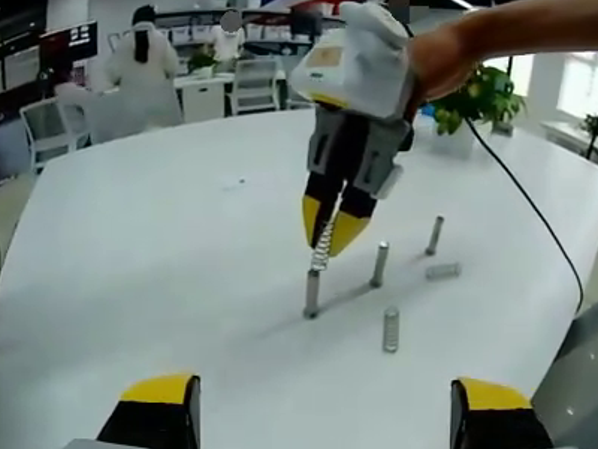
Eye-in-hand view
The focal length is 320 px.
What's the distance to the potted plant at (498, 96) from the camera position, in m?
Maybe 0.706 m.

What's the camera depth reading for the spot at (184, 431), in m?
Maybe 0.074 m.

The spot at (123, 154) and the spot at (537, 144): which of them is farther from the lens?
The farther one is the spot at (537, 144).

